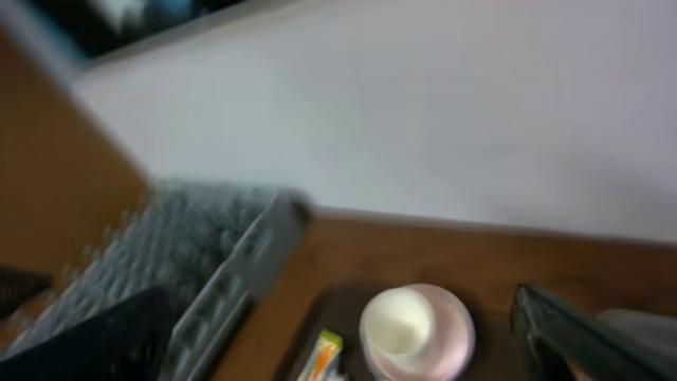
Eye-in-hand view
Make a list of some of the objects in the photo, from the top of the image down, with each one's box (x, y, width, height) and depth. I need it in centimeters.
dark tray: [275, 283, 251, 98]; 50.5 cm
pink plate: [362, 284, 113, 97]; 37.8 cm
white cup: [361, 288, 74, 86]; 37.5 cm
yellow snack packet: [298, 329, 45, 52]; 44.4 cm

